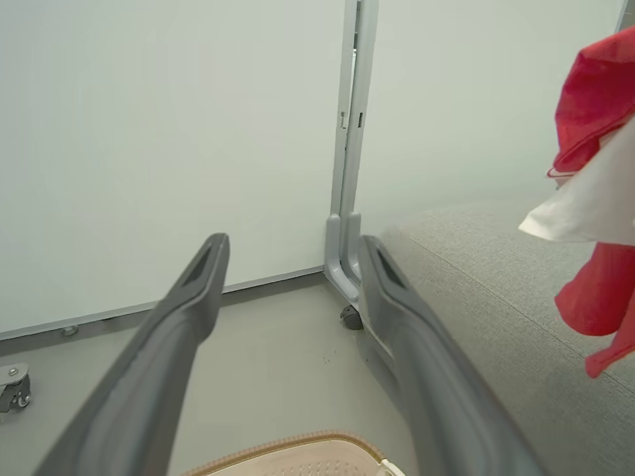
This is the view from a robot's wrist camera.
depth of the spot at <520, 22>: 34.5 inches
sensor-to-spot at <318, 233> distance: 34.7 inches
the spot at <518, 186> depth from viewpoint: 46.5 inches
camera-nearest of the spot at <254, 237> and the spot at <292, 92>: the spot at <292, 92>
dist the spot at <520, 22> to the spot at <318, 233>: 30.7 inches
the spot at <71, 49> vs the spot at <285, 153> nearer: the spot at <71, 49>
